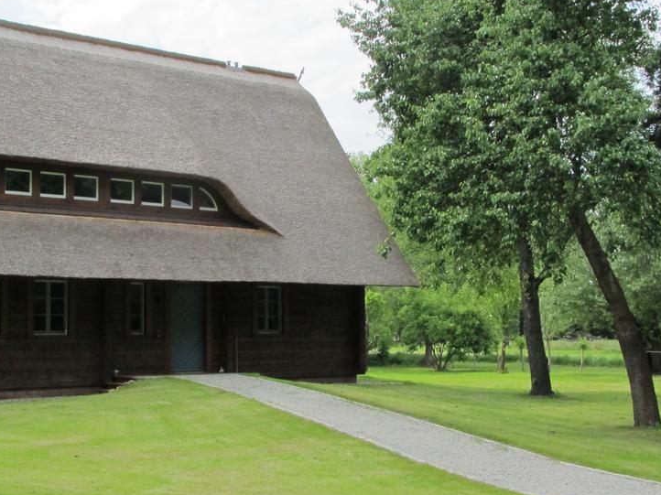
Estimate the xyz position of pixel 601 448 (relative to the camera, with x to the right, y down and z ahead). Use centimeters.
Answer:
(478, 355, 1591)

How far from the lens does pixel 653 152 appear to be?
1745 cm

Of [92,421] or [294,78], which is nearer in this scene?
[92,421]

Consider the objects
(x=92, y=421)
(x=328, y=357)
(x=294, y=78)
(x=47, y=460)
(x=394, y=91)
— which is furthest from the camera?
(x=294, y=78)

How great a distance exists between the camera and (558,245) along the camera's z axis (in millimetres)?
19532

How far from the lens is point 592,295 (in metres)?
43.3

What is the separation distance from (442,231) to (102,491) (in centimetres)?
1061

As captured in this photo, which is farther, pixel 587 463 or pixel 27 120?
pixel 27 120

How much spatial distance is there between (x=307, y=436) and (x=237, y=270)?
29.0ft

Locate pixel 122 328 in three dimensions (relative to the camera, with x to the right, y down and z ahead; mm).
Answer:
(-5405, 2094, 23658)

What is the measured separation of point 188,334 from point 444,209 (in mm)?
8787

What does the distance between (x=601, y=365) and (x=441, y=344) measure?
11.2 m

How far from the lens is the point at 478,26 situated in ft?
66.5

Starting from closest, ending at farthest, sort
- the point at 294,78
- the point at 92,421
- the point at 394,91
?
the point at 92,421 → the point at 394,91 → the point at 294,78

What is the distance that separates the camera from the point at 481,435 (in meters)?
15.9

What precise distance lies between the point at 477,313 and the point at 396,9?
29.9 meters

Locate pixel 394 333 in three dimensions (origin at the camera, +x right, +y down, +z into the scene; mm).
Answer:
(3708, 5014, 52886)

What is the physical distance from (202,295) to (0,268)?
6526 mm

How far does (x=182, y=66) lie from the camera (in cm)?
3040

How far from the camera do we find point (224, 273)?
2310 cm

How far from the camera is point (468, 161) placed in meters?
18.6

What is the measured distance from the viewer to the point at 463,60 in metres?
20.2

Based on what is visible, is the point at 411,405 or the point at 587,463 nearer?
the point at 587,463
